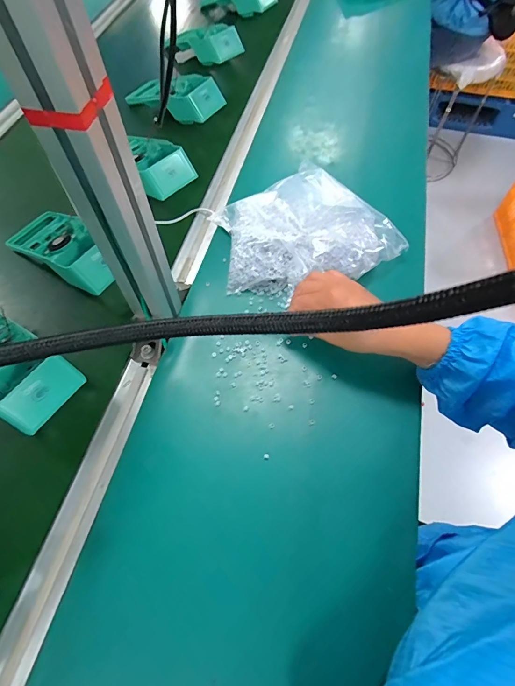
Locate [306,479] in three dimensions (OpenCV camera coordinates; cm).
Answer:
(5.0, 13.7, 36.1)

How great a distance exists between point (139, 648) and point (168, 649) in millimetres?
24

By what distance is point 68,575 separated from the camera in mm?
324

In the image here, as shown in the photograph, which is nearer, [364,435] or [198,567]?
[198,567]

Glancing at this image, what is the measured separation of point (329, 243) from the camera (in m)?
0.464

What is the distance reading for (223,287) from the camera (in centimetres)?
47.4

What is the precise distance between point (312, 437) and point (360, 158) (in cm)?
45.0

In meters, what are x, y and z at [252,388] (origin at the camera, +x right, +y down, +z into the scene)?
(-0.006, 0.051, 0.406)

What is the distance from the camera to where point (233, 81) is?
0.769m

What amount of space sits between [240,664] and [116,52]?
3.825 feet

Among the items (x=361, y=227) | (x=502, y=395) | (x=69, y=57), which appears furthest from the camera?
(x=361, y=227)

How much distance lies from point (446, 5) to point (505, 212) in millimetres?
790

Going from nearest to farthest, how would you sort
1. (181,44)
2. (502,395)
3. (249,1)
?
(502,395) < (181,44) < (249,1)

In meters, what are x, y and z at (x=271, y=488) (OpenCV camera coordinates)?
(0.014, 0.145, 0.356)

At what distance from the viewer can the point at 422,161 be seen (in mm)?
577

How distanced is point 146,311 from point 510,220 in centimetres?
167.9

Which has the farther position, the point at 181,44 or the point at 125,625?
the point at 181,44

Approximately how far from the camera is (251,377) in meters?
0.413

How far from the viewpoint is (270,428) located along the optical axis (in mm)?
383

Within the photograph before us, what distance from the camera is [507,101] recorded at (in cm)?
180.1

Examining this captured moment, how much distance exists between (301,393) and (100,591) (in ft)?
0.865

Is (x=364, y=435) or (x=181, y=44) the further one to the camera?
(x=181, y=44)

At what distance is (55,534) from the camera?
0.340 m
